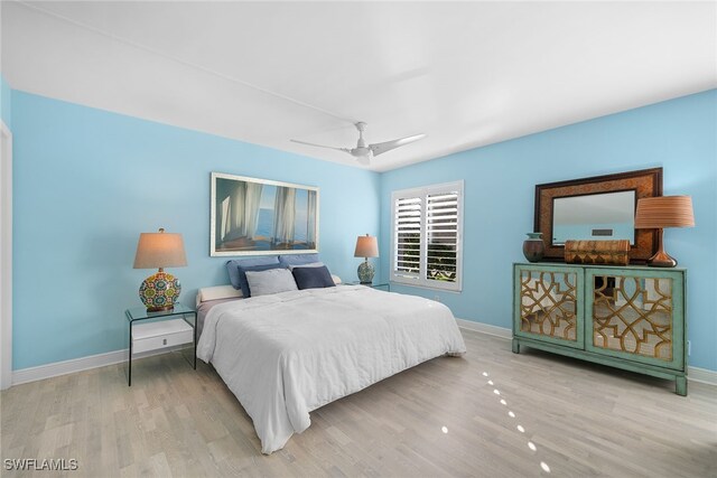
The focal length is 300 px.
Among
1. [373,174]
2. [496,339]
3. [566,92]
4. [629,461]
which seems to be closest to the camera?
[629,461]

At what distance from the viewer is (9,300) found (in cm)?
258

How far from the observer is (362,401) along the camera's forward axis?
2.45 metres

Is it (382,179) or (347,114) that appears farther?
(382,179)

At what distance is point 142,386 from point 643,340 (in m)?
4.44

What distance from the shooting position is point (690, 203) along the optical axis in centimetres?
253

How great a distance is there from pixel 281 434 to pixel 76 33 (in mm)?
2920

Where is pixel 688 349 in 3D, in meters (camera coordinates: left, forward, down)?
(-2.97, 2.69, 1.00)

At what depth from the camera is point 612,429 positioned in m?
2.05

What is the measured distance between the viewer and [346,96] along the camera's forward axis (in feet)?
9.09

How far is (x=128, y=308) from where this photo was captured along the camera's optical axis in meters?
3.19

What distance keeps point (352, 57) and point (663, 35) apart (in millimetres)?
2049

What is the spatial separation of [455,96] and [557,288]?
2231 mm

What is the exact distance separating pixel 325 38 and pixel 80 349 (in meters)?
3.64

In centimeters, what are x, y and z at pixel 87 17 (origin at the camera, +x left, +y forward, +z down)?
(164, 180, -134)

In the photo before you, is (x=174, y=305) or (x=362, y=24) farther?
(x=174, y=305)

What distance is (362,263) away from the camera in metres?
4.97

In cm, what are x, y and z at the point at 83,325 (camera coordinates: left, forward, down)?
(273, 297, 86)

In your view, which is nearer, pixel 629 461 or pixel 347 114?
pixel 629 461

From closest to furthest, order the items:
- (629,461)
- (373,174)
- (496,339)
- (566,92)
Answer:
(629,461), (566,92), (496,339), (373,174)

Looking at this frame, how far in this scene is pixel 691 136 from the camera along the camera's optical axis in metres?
2.75

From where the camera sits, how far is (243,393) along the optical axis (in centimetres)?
218

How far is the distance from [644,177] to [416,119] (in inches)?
91.7
